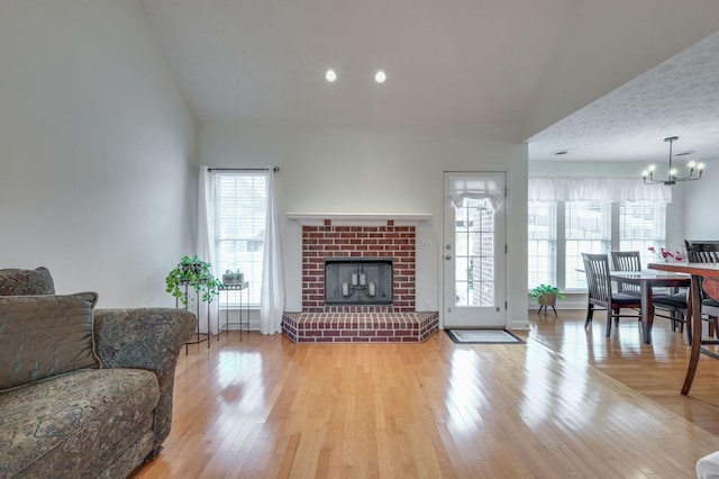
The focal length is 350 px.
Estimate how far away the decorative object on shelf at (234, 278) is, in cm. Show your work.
Edge pixels: (221, 277), (244, 277)
Actual size: about 25.8 cm
Apparent size = 244 - 221 = 23 px
Distance from the camera = focal length * actual size / apparent size = 350 * 25.8 / 23 = 392.6 cm
